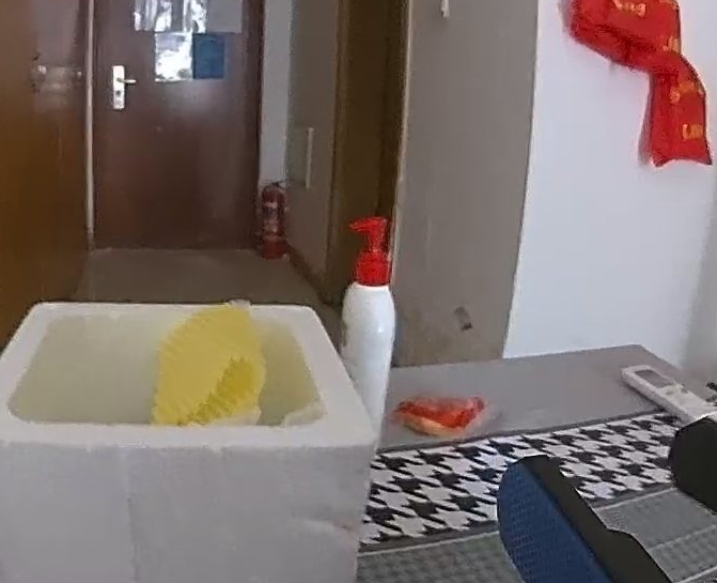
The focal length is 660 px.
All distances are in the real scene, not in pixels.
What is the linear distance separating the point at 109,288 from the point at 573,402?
2.860 m

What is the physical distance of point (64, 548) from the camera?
0.822ft

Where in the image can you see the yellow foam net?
(211,376)

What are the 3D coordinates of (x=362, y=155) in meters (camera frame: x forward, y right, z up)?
(2.995, 0.029, 0.620)

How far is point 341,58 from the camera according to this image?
112.36 inches

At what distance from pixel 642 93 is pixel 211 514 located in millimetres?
1703

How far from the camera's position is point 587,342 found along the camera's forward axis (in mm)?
1786

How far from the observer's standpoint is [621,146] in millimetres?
1632

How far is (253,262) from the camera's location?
383.1 centimetres

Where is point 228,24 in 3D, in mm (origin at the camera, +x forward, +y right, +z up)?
(3651, -734, 1599)

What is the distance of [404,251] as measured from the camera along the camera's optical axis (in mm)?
2332

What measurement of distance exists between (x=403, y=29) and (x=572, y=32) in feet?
2.944

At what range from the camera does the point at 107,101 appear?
356.1cm

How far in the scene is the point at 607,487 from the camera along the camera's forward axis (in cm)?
52.9

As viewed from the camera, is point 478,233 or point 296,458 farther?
point 478,233

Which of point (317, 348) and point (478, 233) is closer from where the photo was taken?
point (317, 348)

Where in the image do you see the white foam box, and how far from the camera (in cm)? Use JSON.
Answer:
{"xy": [166, 541], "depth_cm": 26.0}

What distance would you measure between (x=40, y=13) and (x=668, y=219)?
6.607ft

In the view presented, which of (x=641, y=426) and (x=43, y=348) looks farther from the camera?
(x=641, y=426)
